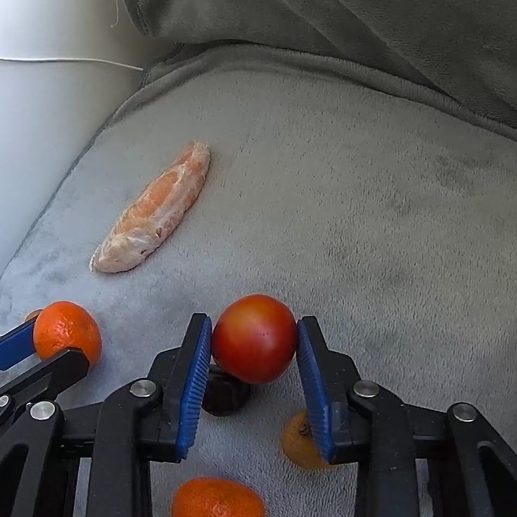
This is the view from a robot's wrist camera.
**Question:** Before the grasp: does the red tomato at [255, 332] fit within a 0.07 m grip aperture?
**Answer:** yes

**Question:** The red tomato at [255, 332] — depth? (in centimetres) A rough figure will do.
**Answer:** 11 cm

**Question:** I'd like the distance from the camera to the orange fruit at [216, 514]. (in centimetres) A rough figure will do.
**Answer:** 9 cm

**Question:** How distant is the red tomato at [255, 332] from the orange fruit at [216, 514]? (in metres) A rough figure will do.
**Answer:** 0.07 m

